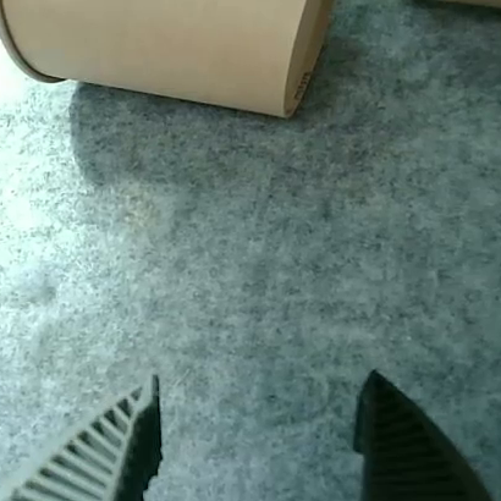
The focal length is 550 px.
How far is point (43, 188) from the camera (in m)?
0.187
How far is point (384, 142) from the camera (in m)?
0.156
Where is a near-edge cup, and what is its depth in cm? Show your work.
Location: (159, 49)
Opposite edges: (12, 58), (317, 58)
Size in pixels = 317 − 12 = 305 px
True size ≈ 8.9 cm
Depth = focal length × true size ÷ size in pixels = 550 × 8.9 ÷ 305 = 16.0 cm
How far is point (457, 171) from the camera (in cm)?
15.0
